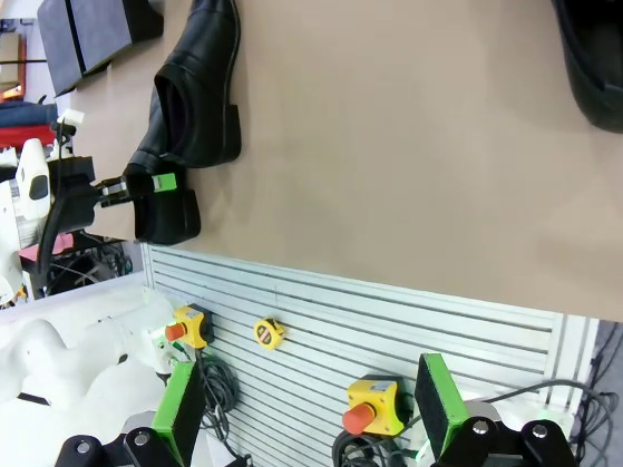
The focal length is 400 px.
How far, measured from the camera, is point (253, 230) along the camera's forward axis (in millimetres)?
537

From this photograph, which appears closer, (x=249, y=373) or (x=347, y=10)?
(x=347, y=10)

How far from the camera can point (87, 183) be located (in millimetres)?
447

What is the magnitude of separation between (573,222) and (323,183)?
26.4cm

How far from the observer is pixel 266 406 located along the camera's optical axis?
32.89 inches

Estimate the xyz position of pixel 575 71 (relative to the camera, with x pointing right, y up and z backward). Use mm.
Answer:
(174, 108, -213)

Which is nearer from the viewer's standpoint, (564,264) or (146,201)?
(564,264)

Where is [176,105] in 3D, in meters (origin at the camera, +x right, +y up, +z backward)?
(-0.168, 0.162, -0.474)

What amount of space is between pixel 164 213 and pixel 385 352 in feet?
1.299

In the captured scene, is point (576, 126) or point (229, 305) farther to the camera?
point (229, 305)

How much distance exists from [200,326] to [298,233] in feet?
1.632

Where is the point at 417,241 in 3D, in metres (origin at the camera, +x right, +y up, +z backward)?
(0.104, -0.007, -0.390)

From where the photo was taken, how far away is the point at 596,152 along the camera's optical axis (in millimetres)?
265

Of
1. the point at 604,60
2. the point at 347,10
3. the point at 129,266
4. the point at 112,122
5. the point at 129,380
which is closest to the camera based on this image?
the point at 604,60

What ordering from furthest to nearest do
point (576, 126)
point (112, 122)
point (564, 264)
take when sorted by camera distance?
point (112, 122)
point (564, 264)
point (576, 126)

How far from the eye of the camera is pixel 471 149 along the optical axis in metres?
0.336

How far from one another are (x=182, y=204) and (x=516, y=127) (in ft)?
1.535

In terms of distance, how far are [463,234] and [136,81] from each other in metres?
0.627

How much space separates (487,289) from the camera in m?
0.350

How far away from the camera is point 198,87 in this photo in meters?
0.447

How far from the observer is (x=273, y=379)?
2.615ft

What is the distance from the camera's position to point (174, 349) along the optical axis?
0.936 m

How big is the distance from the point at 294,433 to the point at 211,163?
1.963ft
